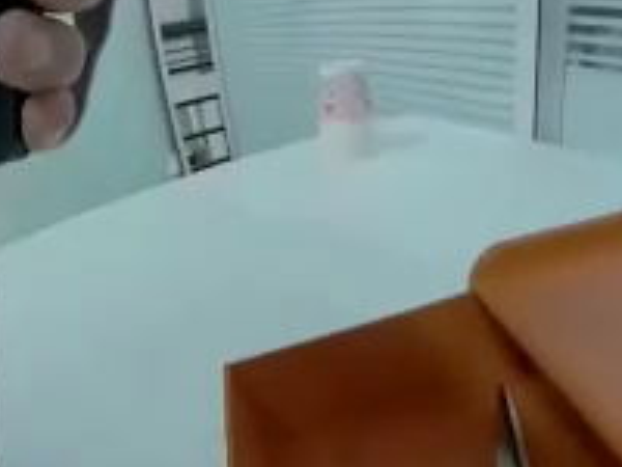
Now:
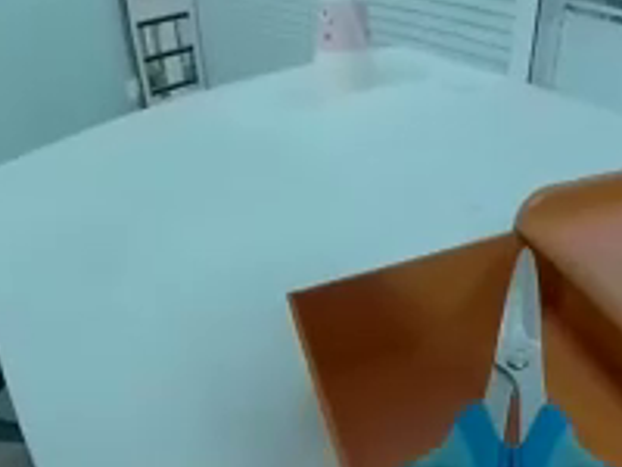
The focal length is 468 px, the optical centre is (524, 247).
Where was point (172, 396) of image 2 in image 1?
[145, 462]
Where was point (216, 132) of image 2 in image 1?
[224, 204]
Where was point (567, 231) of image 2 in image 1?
[527, 288]
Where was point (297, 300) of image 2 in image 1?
[233, 371]
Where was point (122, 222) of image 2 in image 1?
[126, 292]
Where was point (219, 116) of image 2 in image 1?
[229, 191]
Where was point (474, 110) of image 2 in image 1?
[479, 171]
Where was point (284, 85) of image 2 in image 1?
[296, 157]
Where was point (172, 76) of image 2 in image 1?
[212, 153]
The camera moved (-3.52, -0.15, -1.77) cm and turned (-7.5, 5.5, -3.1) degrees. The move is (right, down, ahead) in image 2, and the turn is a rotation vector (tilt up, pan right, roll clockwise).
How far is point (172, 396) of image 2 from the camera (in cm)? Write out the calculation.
Same point in image 1: (145, 462)
Lens distortion: too large to triangulate
Estimated depth ≈ 18.7 cm
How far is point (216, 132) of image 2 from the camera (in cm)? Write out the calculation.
Same point in image 1: (224, 204)
Lens distortion: too large to triangulate
Estimated depth ≈ 39.2 cm
